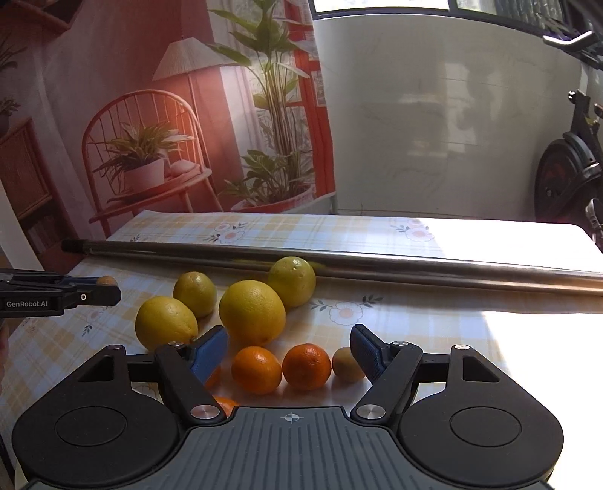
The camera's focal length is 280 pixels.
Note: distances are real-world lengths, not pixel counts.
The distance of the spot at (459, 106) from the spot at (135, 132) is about 1.280 metres.
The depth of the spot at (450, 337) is 0.206 metres.
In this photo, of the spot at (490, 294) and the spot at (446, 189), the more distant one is the spot at (446, 189).
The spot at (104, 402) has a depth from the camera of 0.053 metres.
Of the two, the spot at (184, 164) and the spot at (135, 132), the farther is the spot at (184, 164).
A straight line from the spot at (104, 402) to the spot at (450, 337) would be 0.242 metres long.
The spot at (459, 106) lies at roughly 0.922 metres from the camera.
